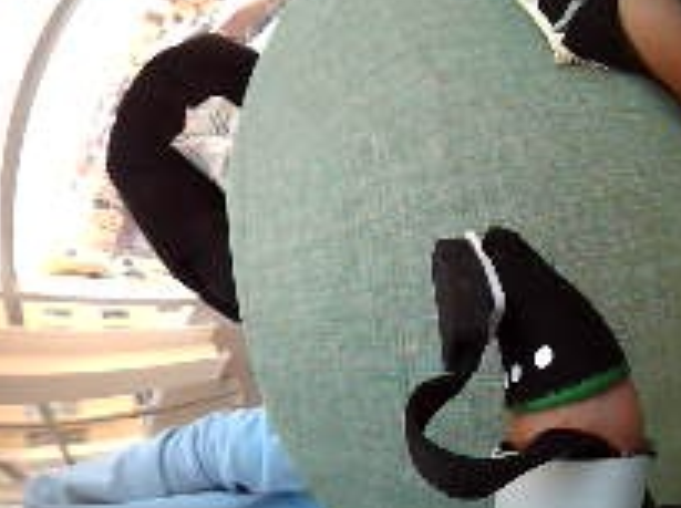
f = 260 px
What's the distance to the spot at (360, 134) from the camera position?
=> 166 mm
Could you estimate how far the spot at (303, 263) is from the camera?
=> 179 mm
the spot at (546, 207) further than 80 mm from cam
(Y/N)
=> Y
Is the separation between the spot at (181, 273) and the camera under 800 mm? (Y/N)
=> Y
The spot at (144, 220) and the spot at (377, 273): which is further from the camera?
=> the spot at (144, 220)
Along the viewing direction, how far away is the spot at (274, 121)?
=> 221 mm
